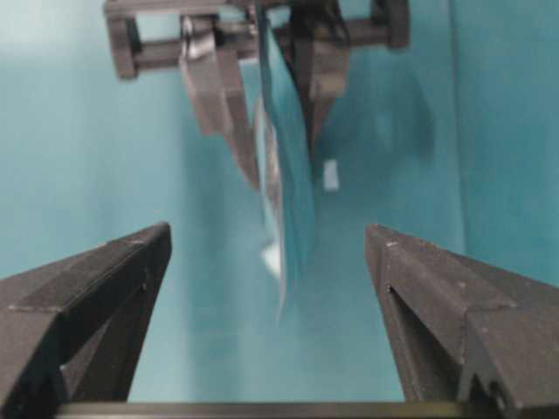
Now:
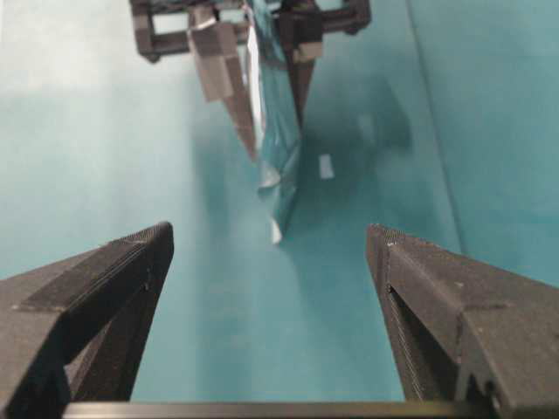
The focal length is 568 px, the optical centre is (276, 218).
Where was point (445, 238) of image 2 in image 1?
hidden
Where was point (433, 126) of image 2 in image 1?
[458, 128]
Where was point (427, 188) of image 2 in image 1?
[442, 204]
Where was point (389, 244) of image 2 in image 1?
on the gripper
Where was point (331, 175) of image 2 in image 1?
[336, 184]
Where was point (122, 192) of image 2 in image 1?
[106, 190]
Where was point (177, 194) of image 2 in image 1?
[167, 196]
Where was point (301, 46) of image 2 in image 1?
[320, 80]
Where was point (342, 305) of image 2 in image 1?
[339, 327]
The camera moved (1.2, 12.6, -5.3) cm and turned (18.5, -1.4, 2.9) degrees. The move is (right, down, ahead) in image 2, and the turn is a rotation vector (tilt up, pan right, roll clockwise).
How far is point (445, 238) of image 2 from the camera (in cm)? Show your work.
Same point in image 1: hidden, so can't triangulate
Estimated depth ≈ 39.9 cm
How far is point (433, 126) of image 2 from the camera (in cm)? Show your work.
Same point in image 1: (458, 128)
Lens distortion: small
Without the rotation = (458, 128) rotated by (-18.5, 1.4, -2.9) degrees = (473, 303)
Parallax in y = 303 − 126 = 177 px
Pixels from centre = 303 − 218 = 85 px
Depth = (focal length × move down − pixels from centre × move ahead) ÷ parallax = (568 × 12.6 − 85 × (-5.3)) ÷ 177 = (7156.8 − (-450.5)) ÷ 177 = 7607.3 ÷ 177 = 43.0 cm
